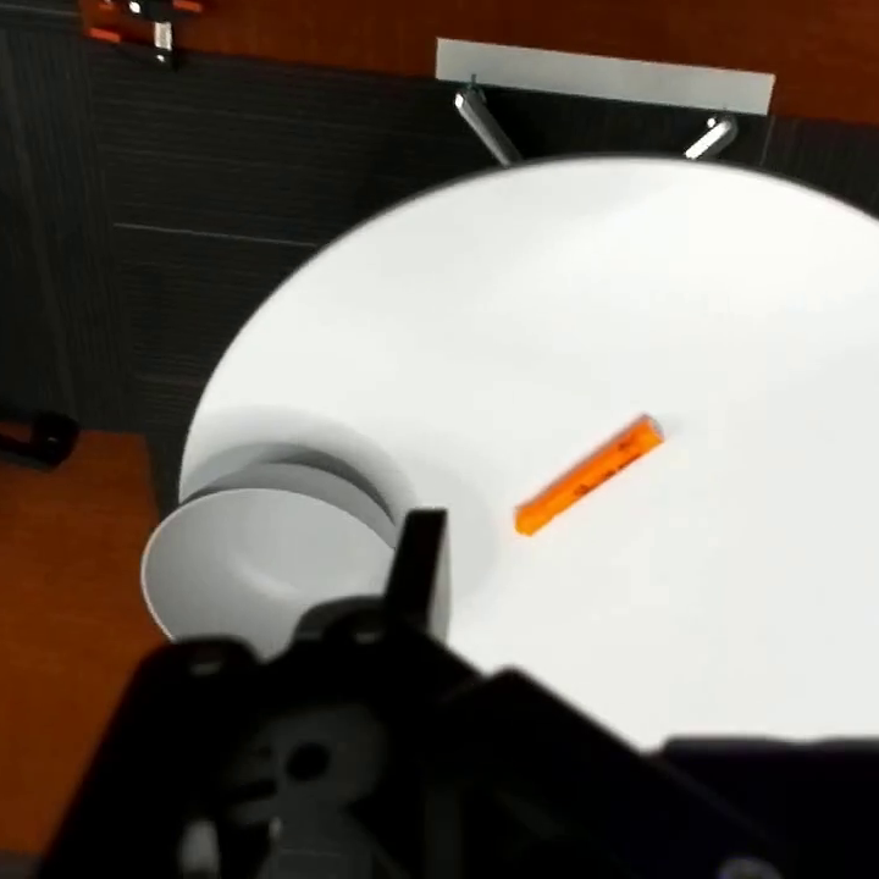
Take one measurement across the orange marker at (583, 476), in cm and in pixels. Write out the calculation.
True size ~ 11.6 cm
Endpoints: (515, 525), (657, 424)
Size in the image = sqrt((657 - 515)**2 + (525 - 424)**2) = 174 px
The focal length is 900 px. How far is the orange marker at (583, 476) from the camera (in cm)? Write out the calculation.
Depth = focal length * true size / size in the image = 900 * 11.6 / 174 = 60.0 cm
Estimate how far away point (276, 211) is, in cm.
124.8
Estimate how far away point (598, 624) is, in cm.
66.8
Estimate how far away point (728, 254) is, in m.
0.509
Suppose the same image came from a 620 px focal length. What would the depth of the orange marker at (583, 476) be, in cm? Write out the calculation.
Depth = focal length * true size / size in the image = 620 * 11.6 / 174 = 41.3 cm
